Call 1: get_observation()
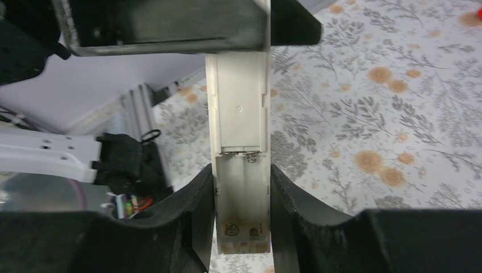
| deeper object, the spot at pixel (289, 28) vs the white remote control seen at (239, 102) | The spot at pixel (289, 28) |
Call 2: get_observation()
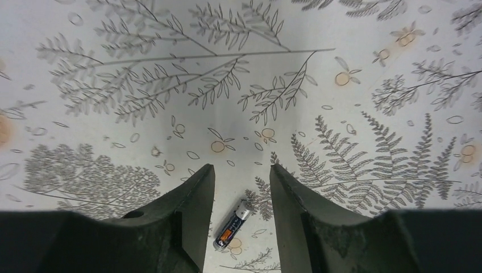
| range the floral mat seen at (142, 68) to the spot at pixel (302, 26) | 9.6 cm |
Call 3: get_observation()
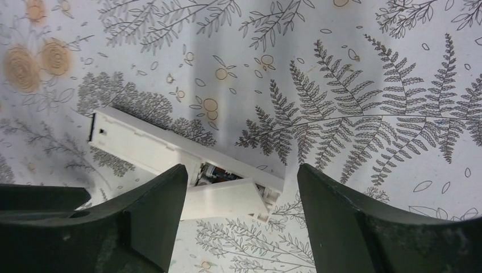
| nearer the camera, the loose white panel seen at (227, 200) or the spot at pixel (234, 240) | The loose white panel seen at (227, 200) |
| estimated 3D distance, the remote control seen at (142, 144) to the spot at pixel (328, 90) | 13.5 cm |
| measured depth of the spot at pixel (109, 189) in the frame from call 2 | 17.0 cm |
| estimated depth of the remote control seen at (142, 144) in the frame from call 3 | 17.7 cm |
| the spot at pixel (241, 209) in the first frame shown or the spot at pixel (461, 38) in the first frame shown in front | The spot at pixel (241, 209) in the first frame shown |
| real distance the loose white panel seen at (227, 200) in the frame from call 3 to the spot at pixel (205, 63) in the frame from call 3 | 9.8 cm |
